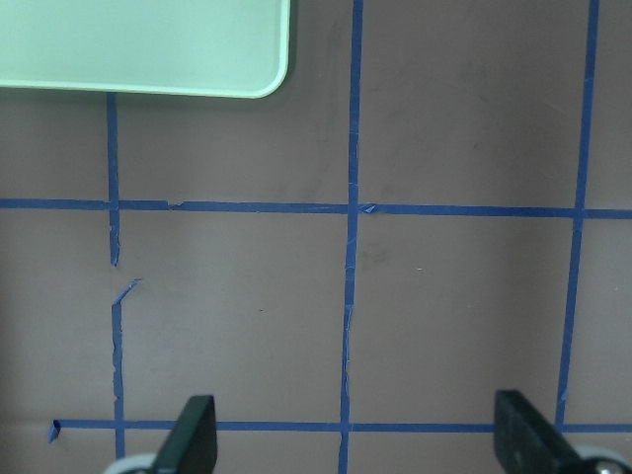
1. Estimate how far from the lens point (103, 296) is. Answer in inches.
About 18.6 inches
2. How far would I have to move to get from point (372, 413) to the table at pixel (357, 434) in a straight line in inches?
About 1.2 inches
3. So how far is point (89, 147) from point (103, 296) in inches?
About 6.0 inches
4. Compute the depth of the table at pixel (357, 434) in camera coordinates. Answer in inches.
About 19.6 inches
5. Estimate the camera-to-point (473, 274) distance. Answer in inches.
About 18.8 inches
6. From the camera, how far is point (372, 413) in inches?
About 19.5 inches
